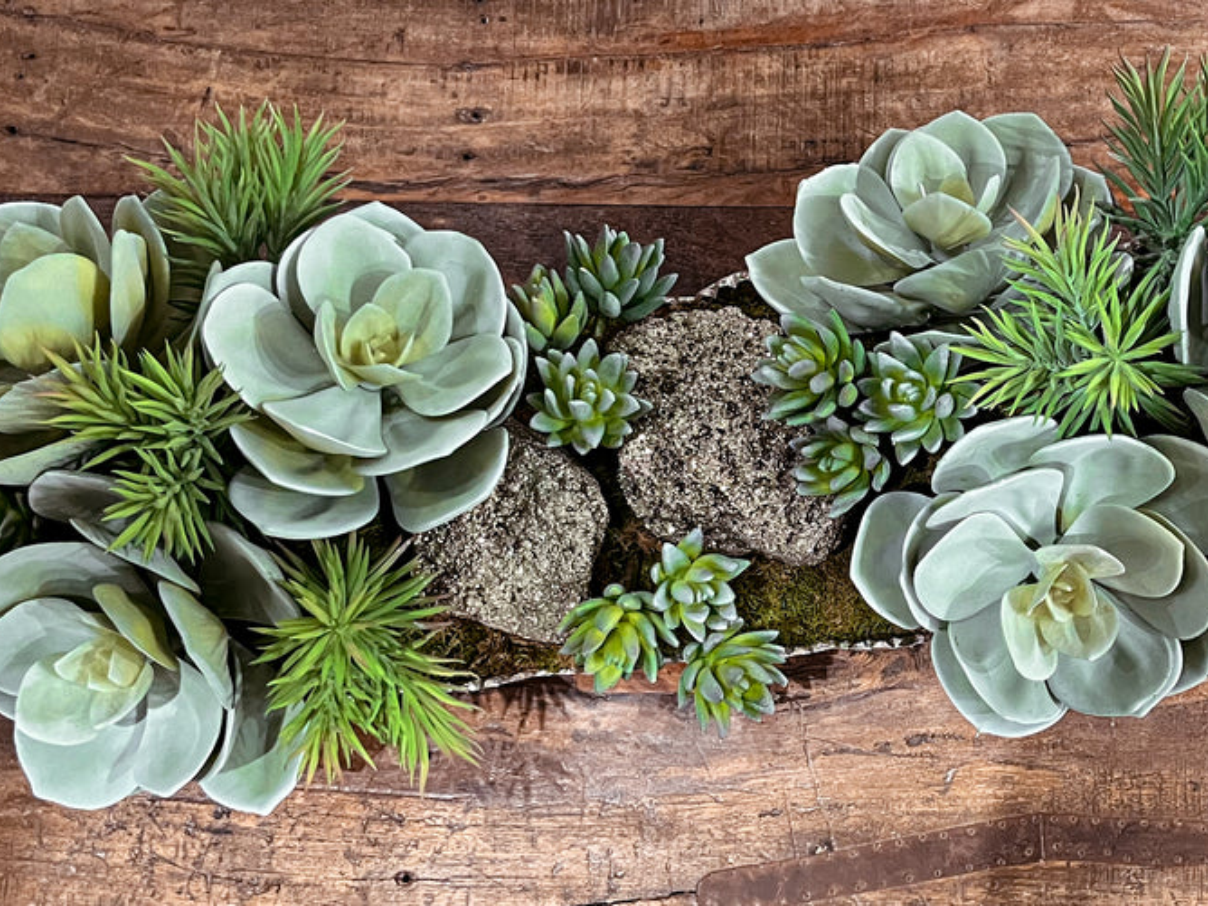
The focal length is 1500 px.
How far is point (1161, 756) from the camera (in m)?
0.784
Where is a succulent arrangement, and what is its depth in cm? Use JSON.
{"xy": [908, 398], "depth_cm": 60.4}
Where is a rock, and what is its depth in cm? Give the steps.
Pixel: (715, 442)
Edges: (657, 315), (776, 559)
Apparent span = √((776 − 657)² + (559 − 315)²) = 271 px
Actual span ≈ 11.7 cm
Distance = focal length × actual span / apparent span = 1500 × 11.7 / 271 = 64.8 cm
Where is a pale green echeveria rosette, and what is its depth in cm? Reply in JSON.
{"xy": [1058, 570], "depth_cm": 58.5}
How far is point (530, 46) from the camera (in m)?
0.869
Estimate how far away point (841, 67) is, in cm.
86.6
